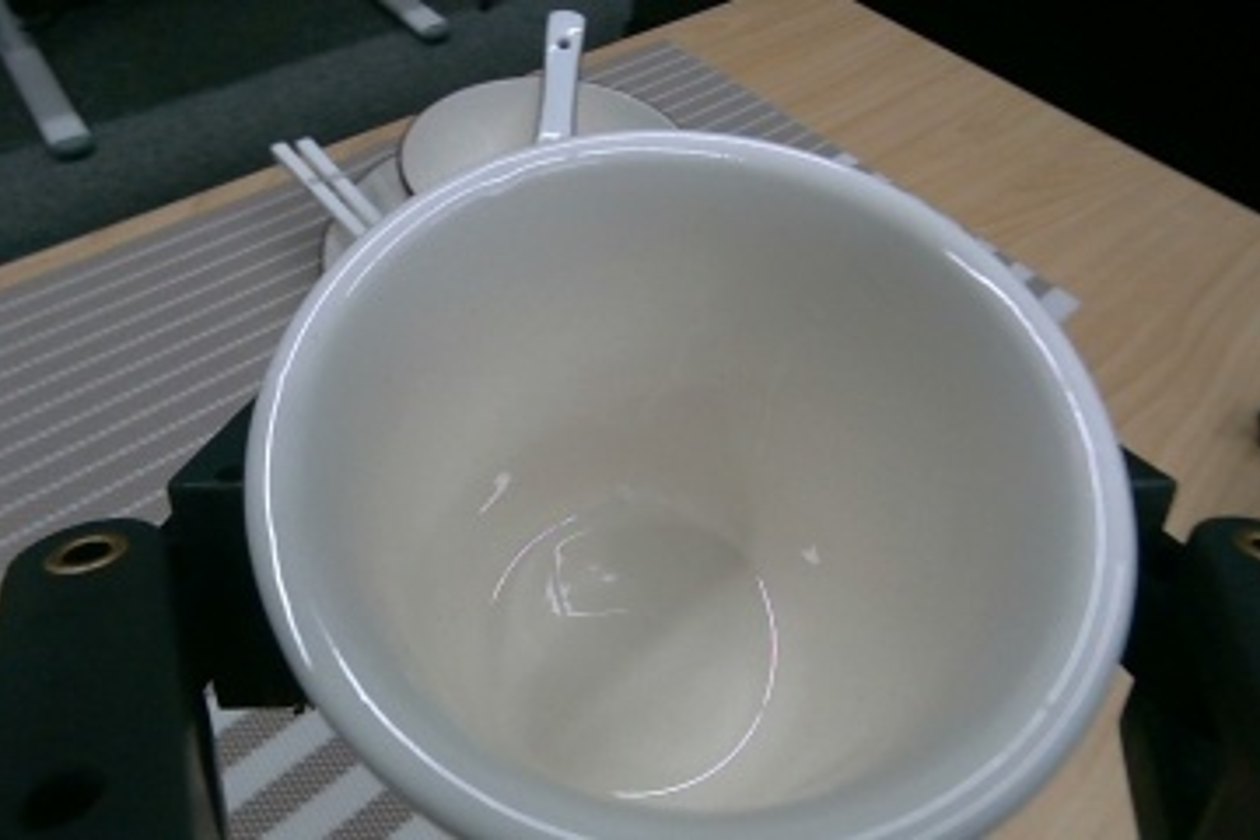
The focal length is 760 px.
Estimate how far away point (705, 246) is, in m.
0.092
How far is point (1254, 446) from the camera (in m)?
0.330
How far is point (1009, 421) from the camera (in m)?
0.078
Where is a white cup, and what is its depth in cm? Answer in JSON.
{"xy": [691, 488], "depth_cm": 11.3}
